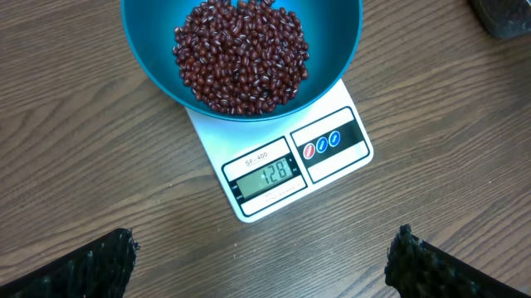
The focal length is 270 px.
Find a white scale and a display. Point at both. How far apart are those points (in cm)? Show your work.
White scale: pixel (277, 157), depth ≈ 26.0 cm
Display: pixel (268, 176), depth ≈ 25.9 cm
Difference across the image ≈ 2.0 cm
Depth difference = 26.0 − 25.9 = 0.1 cm
Straight-line distance = √(difference across the image² + depth difference²) = √(2.0² + 0.1²) = 2.0 cm
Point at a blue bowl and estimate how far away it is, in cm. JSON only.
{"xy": [330, 17], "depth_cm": 22.7}
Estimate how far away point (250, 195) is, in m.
0.257
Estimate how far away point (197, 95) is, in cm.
22.6
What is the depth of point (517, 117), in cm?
30.8
